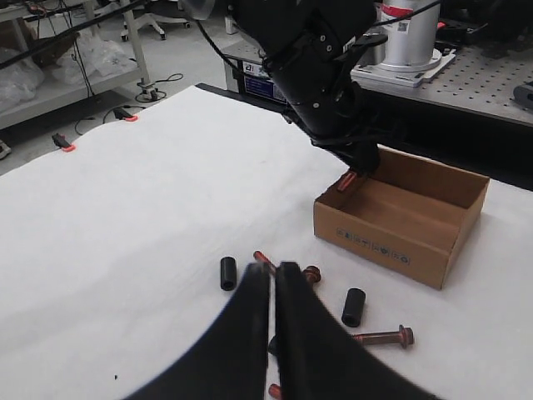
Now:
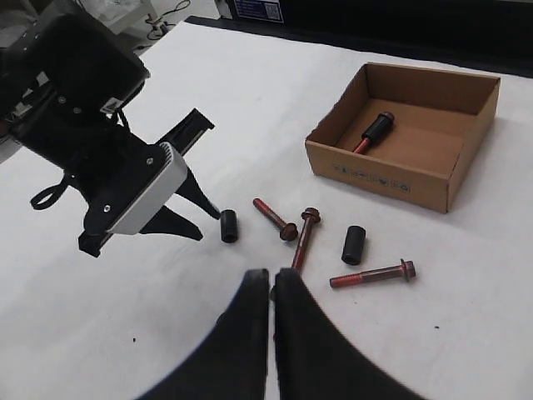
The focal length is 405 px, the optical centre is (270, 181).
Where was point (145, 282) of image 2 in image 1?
[132, 319]
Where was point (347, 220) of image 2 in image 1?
[346, 283]
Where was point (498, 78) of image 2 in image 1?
[488, 178]
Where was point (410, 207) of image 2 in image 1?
[407, 280]
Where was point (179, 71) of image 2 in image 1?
[186, 126]
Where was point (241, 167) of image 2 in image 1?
[242, 220]
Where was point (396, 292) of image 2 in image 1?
[394, 358]
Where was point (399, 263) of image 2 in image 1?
[398, 329]
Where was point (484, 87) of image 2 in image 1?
[475, 184]
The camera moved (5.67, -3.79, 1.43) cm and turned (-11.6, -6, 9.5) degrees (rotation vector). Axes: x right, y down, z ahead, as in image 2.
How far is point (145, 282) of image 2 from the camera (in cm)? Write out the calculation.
Same point in image 1: (132, 319)
Lens distortion: small
Corrected for the turn = (132, 319) rotated by (11.6, 6, -9.5) degrees = (199, 246)
Shift in x = 199 - 145 = 54 px
Pixels from centre = 199 - 270 = -71 px
Depth = (focal length * move right - pixels from centre * move ahead) / shift = (405 * 5.67 - (-71) * 1.43) / 54 = (2296.35 - (-101.53)) / 54 = 2397.88 / 54 = 44.4 cm
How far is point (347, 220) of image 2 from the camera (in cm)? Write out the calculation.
Same point in image 1: (346, 283)
Lens distortion: small
Corrected for the turn = (346, 283) rotated by (11.6, 6, -9.5) degrees = (397, 183)
Shift in x = 397 - 347 = 50 px
Pixels from centre = 397 - 270 = 127 px
Depth = (focal length * move right - pixels from centre * move ahead) / shift = (405 * 5.67 - 127 * 1.43) / 50 = (2296.35 - 181.61) / 50 = 2114.74 / 50 = 42.3 cm
